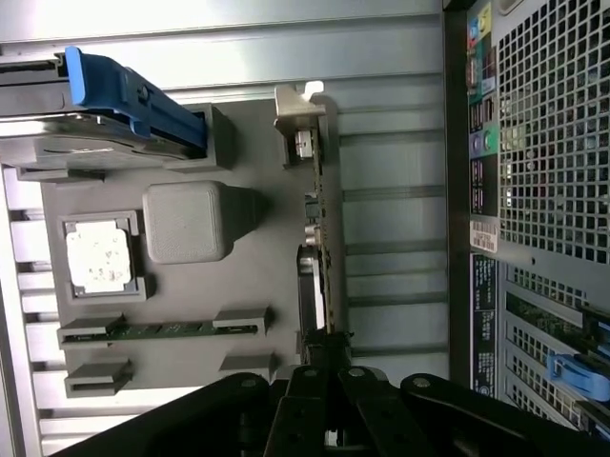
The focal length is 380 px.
> Estimate the camera's range to the point at <338, 191>. (in cm)
The depth is 27.1 centimeters.
> what depth is the point at <253, 343> at
(in cm)
The depth is 27.9 centimeters.
> Check the photo: how much farther is the point at <153, 305> than the point at <535, 99> (cm)?
10.0 centimeters more distance.
> Give the depth of the point at <567, 187> relative to the camera. (in cm)
That's 15.9 centimeters.
> What is the Euclidean distance between the point at <567, 187> and the point at <535, 99> (cm)?
About 4.9 centimeters apart.
> Depth to the point at <435, 235>, please. (in cm)
Estimated at 27.4 centimeters.
